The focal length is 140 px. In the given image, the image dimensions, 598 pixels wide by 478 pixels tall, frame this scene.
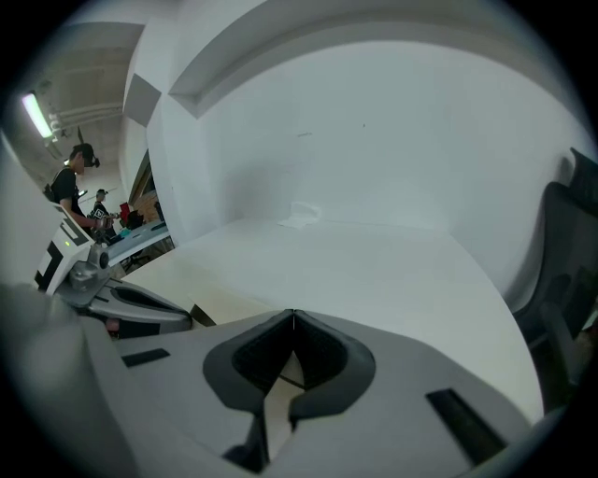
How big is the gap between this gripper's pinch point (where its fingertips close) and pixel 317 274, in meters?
0.140

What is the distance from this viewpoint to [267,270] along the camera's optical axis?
0.267 meters

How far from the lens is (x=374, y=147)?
31.4cm

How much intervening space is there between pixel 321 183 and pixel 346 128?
17.7 centimetres

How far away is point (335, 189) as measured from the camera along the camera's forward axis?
41.1 centimetres

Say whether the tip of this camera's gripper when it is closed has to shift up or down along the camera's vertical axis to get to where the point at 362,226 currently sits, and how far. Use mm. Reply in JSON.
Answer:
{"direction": "up", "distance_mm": 91}

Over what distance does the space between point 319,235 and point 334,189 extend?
15.8cm

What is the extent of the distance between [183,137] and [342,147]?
765mm

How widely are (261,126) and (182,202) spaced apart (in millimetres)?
527

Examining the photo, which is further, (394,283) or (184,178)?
(184,178)

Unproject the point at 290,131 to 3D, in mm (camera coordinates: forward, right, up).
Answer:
(391, -27, 350)

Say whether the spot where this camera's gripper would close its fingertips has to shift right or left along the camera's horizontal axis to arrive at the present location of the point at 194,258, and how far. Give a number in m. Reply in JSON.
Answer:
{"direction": "left", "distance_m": 0.276}

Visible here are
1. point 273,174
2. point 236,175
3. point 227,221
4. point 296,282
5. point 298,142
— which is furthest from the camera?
point 227,221

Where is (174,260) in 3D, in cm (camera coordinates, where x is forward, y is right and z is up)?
(33.1, -36.2, -6.1)

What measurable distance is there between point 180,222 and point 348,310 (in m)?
0.829

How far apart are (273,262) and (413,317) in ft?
0.835

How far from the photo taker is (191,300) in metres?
0.196

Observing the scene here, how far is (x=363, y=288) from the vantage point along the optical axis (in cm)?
19.7

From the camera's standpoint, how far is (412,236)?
309 millimetres

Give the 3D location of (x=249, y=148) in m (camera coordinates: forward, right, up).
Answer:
(0.482, -0.194, 0.355)

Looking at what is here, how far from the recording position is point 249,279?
0.812ft

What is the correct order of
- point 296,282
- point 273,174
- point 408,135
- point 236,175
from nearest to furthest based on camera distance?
1. point 296,282
2. point 408,135
3. point 273,174
4. point 236,175

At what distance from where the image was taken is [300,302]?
0.627ft

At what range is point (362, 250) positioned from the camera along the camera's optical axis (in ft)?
0.943

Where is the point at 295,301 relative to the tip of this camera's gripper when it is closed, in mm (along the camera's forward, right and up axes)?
(87, 3, -36)

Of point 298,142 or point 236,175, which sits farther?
point 236,175
